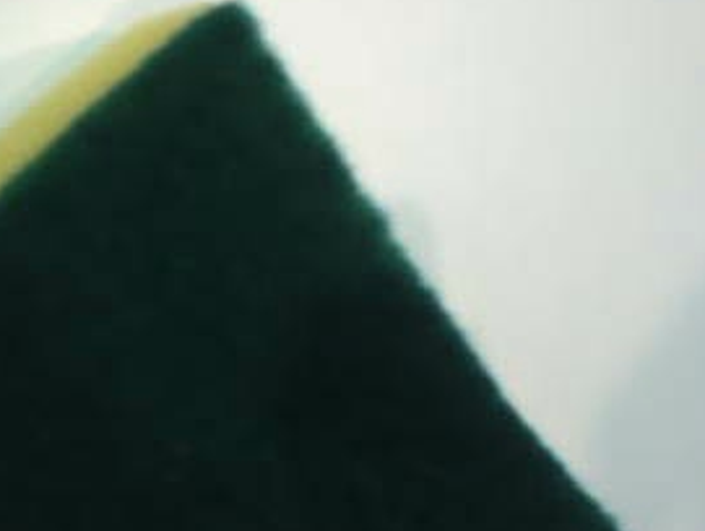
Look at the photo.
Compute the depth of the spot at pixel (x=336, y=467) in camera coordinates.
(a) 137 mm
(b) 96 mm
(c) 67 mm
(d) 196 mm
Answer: a
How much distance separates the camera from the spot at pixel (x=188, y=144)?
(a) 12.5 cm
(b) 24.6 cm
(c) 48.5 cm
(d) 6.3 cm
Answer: a
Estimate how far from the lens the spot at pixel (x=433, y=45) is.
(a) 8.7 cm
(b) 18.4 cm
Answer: b
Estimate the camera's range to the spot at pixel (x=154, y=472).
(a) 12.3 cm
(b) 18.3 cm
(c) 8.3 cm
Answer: a
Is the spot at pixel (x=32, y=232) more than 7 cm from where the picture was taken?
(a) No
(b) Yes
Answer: b
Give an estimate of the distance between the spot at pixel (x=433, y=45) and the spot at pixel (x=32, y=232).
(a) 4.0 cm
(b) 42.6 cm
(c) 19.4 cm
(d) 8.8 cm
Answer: d
